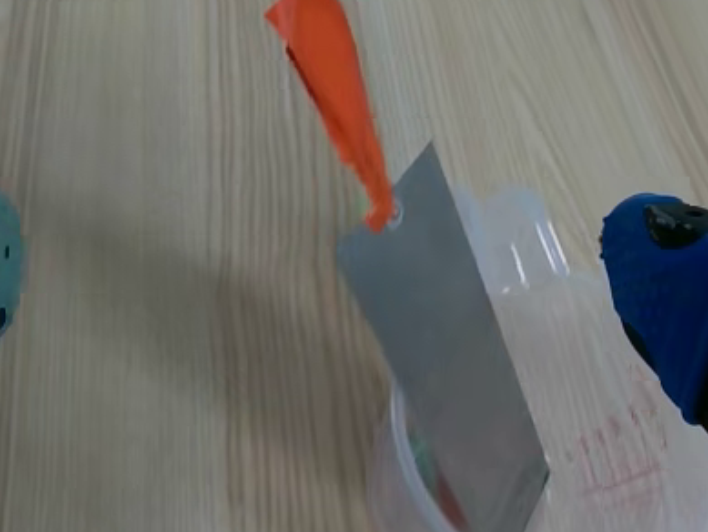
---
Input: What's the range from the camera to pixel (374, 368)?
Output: approx. 27.9 cm
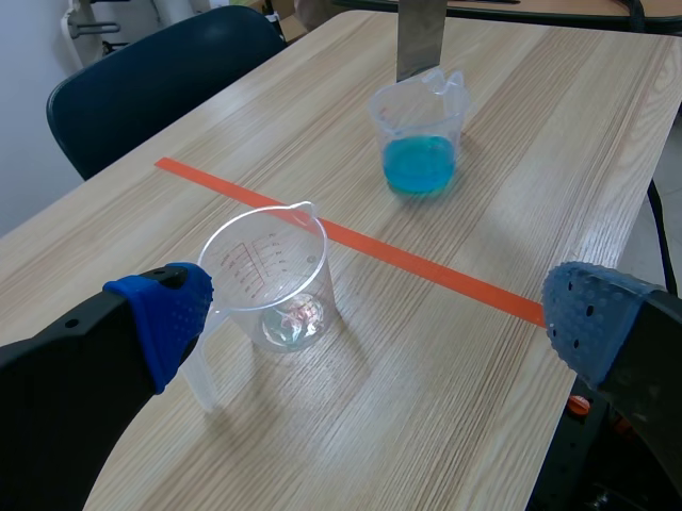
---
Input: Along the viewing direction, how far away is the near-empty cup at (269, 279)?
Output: approx. 36.3 cm
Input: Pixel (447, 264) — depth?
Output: approx. 37.1 cm
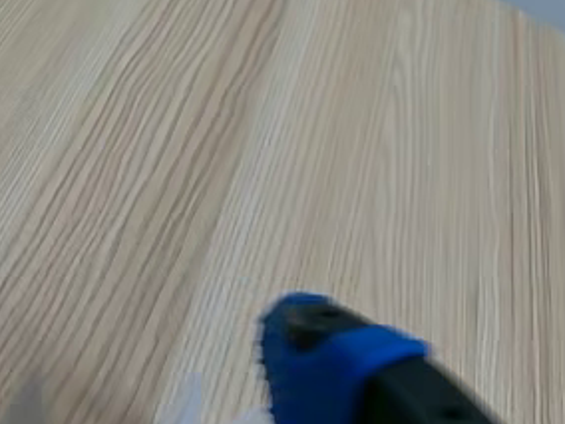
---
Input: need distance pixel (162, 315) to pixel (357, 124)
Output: approx. 19.0 cm
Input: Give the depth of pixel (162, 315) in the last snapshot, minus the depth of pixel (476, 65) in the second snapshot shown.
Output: -28.1 cm
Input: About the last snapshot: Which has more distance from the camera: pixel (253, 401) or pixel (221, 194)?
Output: pixel (221, 194)
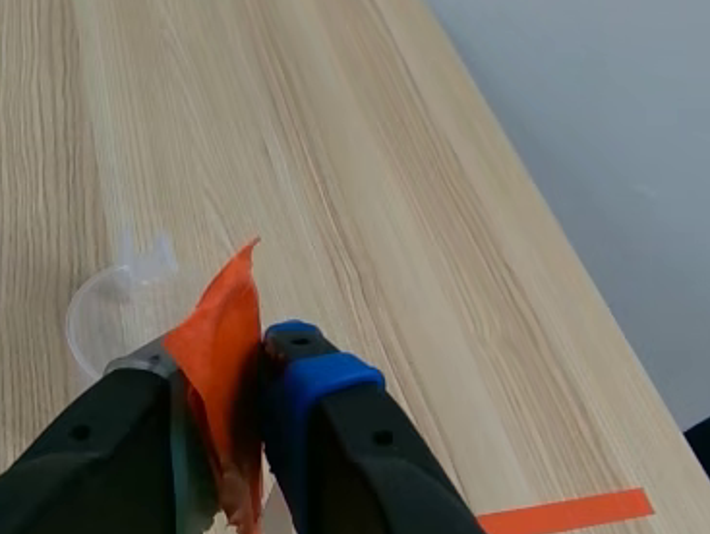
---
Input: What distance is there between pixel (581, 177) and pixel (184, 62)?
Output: approx. 53.6 cm
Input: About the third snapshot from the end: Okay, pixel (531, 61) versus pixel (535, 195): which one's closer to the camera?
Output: pixel (535, 195)
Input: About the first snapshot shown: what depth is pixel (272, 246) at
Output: approx. 29.5 cm
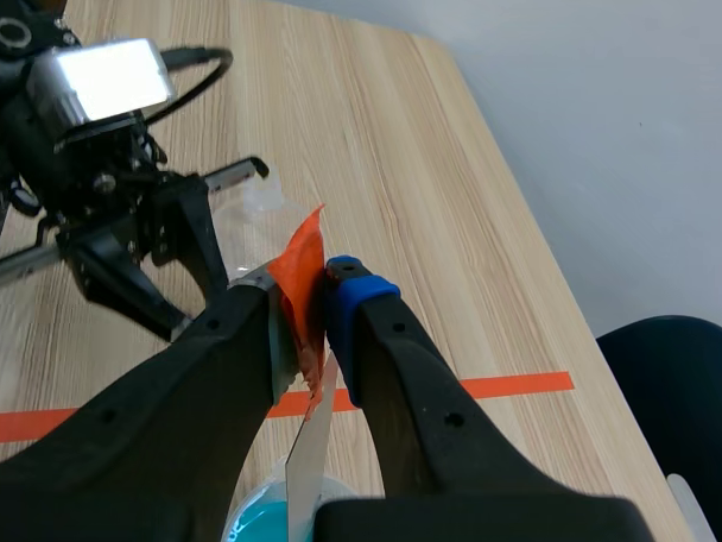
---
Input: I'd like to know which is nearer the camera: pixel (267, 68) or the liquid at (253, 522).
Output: the liquid at (253, 522)
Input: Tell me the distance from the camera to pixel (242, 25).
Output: approx. 67.4 cm
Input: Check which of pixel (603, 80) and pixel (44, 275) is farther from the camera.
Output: pixel (603, 80)
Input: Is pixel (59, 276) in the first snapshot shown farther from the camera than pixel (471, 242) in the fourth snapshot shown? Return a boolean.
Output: false
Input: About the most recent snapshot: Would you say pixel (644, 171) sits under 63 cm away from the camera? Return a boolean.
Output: false
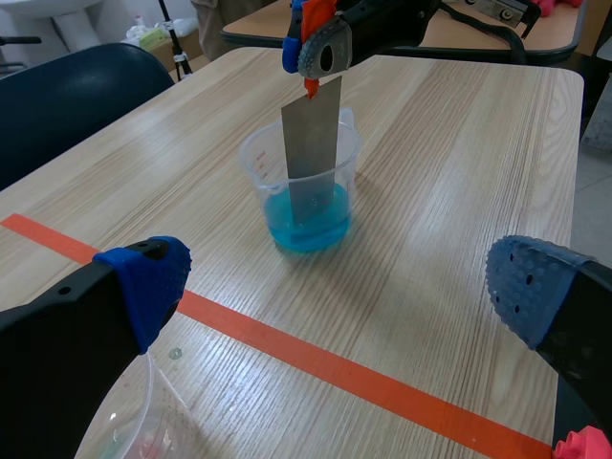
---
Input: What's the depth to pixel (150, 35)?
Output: approx. 186.6 cm
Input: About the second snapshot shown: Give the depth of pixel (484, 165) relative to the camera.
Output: approx. 45.2 cm
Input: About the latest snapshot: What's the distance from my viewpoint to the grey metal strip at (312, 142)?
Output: approx. 25.6 cm
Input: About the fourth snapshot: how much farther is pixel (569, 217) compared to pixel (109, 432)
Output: approx. 93.5 cm
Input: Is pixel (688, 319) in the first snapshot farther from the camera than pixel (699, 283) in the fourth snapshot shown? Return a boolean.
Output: false
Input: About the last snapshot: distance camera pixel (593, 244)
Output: approx. 116.0 cm
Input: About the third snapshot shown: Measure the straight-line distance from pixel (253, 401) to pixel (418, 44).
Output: approx. 31.1 cm
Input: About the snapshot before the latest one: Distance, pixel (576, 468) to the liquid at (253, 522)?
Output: approx. 30.1 cm
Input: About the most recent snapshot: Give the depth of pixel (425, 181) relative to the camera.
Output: approx. 37.7 cm
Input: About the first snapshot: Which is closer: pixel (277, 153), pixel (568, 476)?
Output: pixel (568, 476)
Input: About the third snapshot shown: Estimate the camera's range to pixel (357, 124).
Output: approx. 45.9 cm
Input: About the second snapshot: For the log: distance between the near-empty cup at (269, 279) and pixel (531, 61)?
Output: approx. 50.0 cm
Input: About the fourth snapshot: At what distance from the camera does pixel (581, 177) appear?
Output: approx. 98.4 cm
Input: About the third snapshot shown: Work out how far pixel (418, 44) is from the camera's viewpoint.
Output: approx. 54.1 cm
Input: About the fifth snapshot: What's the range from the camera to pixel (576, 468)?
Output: approx. 43.5 cm
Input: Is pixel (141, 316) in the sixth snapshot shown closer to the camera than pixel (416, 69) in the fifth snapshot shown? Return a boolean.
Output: true
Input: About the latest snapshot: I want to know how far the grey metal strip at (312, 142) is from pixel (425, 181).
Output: approx. 16.7 cm
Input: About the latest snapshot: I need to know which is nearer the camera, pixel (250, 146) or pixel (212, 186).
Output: pixel (250, 146)
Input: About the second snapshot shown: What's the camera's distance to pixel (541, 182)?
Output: approx. 42.2 cm
